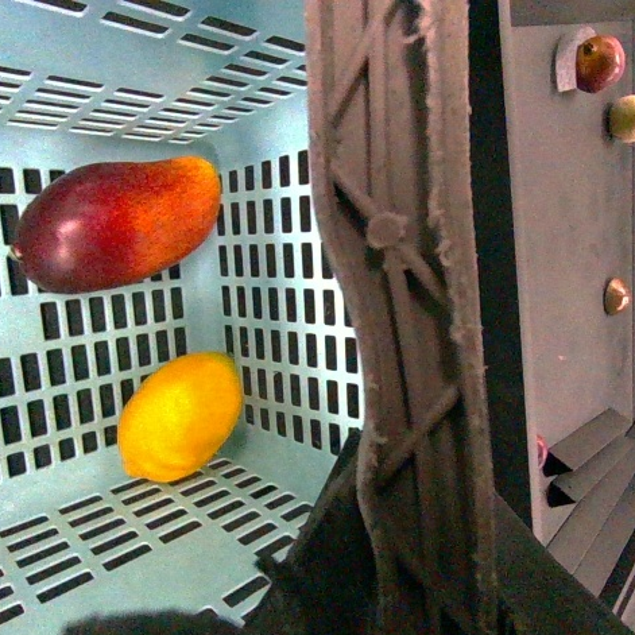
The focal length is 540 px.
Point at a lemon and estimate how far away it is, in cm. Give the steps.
Location: (182, 417)
Edges: (134, 476), (228, 356)
Size in the image = √((228 − 134)² + (476 − 356)²) = 152 px
True size ≈ 9.5 cm
Depth = focal length × true size ÷ size in the image = 540 × 9.5 ÷ 152 = 33.8 cm
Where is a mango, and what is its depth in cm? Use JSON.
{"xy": [115, 223], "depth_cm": 27.0}
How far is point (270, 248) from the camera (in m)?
0.334
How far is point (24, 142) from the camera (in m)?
0.280
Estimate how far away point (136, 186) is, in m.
0.279
